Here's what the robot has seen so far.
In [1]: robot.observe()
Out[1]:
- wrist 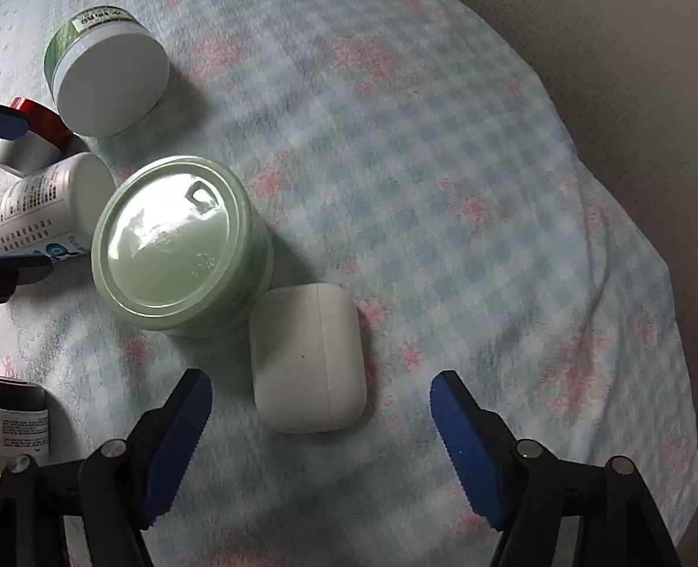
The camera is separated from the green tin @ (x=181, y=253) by 12 cm.
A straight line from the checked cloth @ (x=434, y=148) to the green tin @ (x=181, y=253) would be 13 cm long.
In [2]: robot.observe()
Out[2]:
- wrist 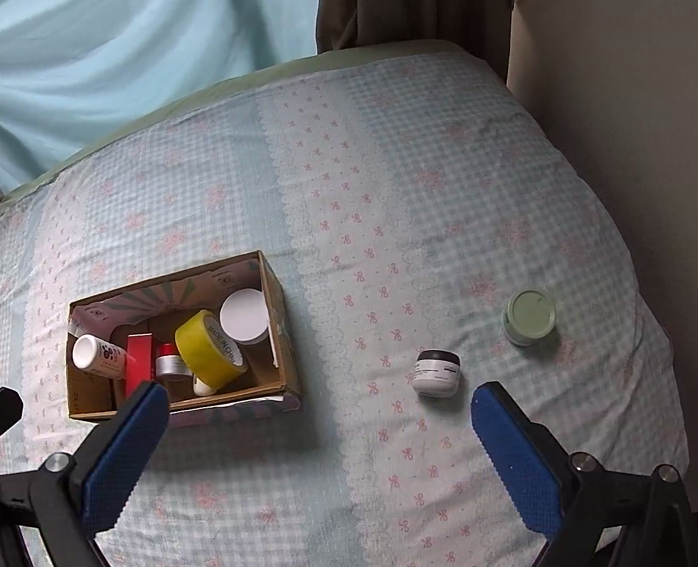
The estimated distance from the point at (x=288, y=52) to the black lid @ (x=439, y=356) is 95 cm.
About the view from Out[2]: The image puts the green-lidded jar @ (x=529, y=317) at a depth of 41 cm.
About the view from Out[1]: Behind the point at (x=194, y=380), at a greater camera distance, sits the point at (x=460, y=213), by 6 cm.
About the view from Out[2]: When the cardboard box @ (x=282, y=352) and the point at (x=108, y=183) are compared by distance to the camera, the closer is the cardboard box @ (x=282, y=352).
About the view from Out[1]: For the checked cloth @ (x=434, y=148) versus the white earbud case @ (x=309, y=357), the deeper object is the checked cloth.
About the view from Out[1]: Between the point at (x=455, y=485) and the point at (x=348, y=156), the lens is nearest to the point at (x=455, y=485).
